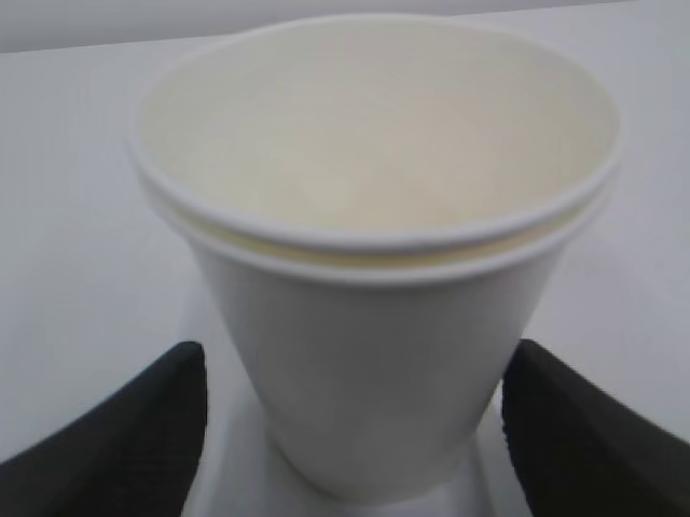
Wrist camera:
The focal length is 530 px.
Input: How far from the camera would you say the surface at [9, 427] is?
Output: 5.2 in
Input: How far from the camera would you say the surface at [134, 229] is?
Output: 7.5 in
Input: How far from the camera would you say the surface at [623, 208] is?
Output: 7.5 in
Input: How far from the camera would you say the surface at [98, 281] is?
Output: 6.7 in
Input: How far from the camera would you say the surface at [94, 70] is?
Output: 12.1 in
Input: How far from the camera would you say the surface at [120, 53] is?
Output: 12.9 in
